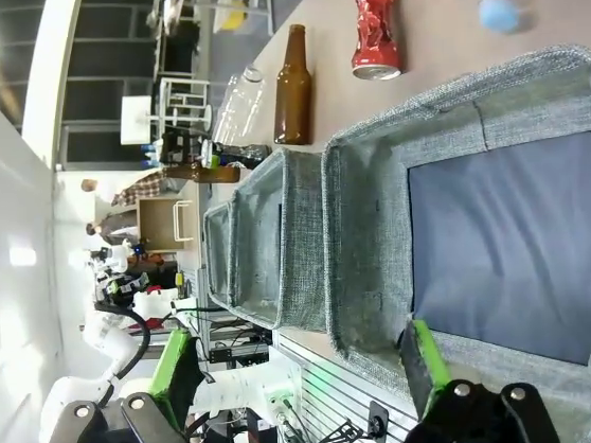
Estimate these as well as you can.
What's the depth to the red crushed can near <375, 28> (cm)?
Around 36.6 centimetres.

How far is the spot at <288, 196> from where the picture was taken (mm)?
Its depth is about 432 millimetres.

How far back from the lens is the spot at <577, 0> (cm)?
The depth is 19.0 centimetres.

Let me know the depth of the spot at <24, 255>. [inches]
The depth is 135.9 inches.

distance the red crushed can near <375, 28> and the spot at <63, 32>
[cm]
About 586.9 centimetres apart.

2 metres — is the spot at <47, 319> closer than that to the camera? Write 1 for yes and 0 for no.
0

